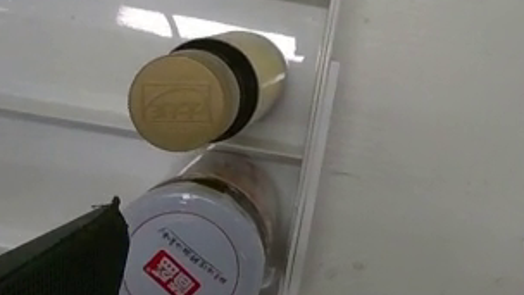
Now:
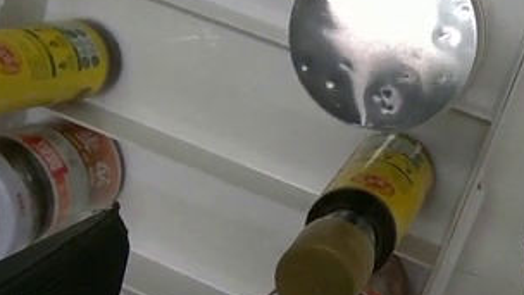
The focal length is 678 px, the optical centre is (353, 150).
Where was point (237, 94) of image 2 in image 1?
[52, 26]
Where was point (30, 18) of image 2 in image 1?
out of view
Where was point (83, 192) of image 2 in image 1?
out of view
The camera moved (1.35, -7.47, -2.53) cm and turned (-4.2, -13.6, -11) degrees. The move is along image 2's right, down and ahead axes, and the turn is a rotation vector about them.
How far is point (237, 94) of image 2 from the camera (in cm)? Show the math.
Match in image 1: (52, 26)
Lens distortion: small
With the camera's turn undone = (52, 26) rotated by (4.2, 13.6, 11) degrees = (256, -54)
Disparity in y = -54 - 94 = -148 px
Pixels from centre = -54 - 150 = -204 px
Depth = (focal length * move down - pixels from centre * move ahead) / disparity = (678 * (-7.47) - (-204) * (-2.53)) / (-148) = (-5064.66 - 516.12) / (-148) = -5580.78 / (-148) = 37.7 cm
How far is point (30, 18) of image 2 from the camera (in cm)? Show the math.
Match in image 1: out of view, so can't triangulate
Depth ~ 38.0 cm
